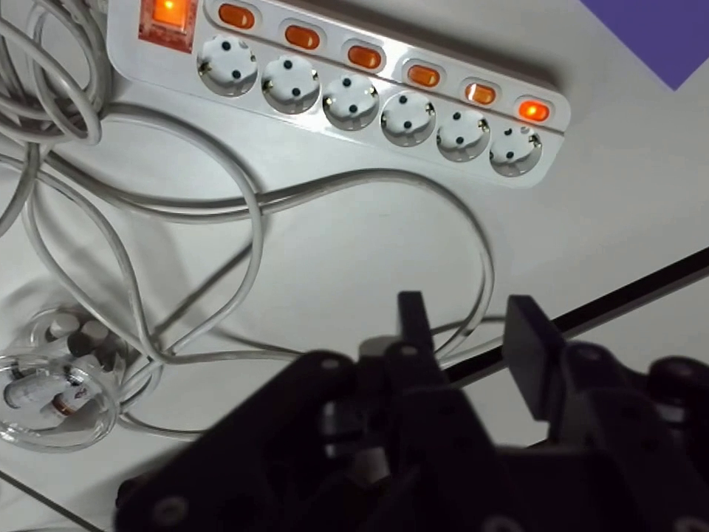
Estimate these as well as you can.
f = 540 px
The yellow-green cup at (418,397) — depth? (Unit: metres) I can't find the yellow-green cup in this picture.
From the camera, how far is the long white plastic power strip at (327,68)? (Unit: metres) Roughly 0.357 m from the viewpoint.
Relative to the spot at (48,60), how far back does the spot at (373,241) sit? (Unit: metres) 0.142 m.
